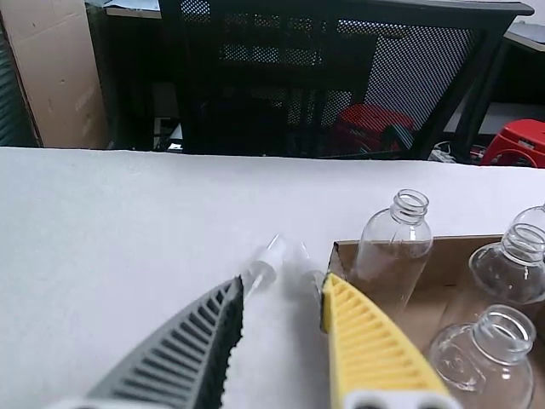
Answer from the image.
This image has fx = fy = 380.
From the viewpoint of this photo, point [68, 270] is 12.8 in away.
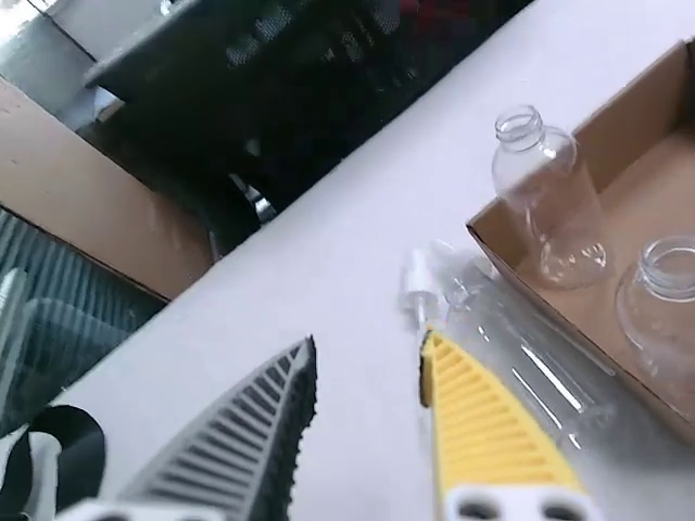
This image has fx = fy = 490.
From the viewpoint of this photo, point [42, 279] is 41.0 in away.
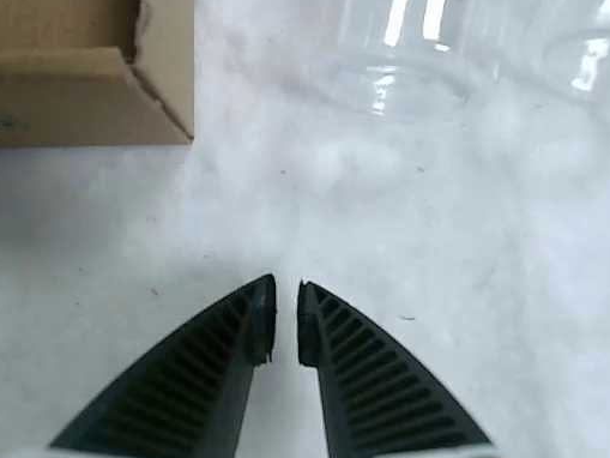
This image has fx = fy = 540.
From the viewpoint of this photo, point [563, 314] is 7.4 in away.
